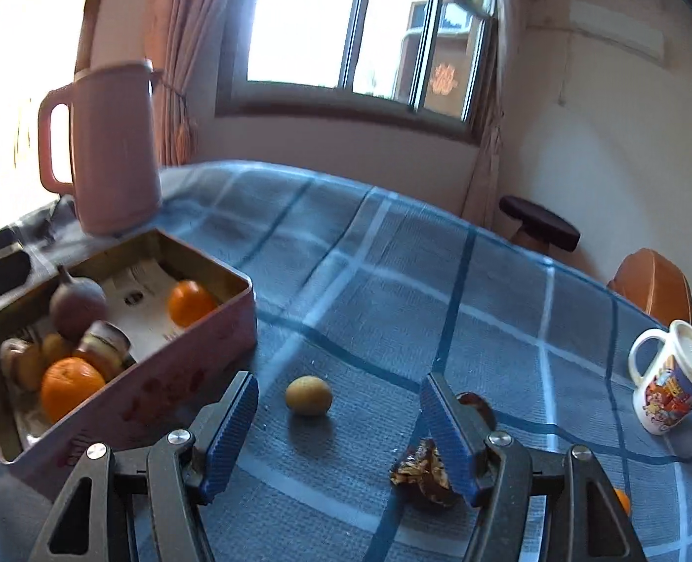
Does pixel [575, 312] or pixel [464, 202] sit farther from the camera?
Pixel [464, 202].
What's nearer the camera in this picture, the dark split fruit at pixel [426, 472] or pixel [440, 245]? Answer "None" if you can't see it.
The dark split fruit at pixel [426, 472].
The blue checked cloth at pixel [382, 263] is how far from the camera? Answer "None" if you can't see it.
Roughly 11.7 inches.
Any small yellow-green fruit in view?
Yes.
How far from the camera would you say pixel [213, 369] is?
Roughly 6.8 inches.
